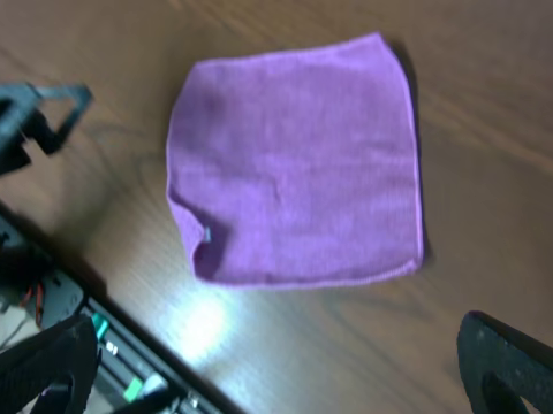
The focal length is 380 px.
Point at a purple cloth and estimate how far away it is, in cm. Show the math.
Pixel: (294, 199)
Endpoints: (167, 188), (416, 151)
Size in the image = √((416 - 167)² + (188 - 151)²) = 252 px
True size ≈ 30.2 cm
Distance = focal length · true size / size in the image = 380 · 30.2 / 252 = 45.5 cm
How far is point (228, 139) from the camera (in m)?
0.472
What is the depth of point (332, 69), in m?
0.452
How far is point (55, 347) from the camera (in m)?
0.078
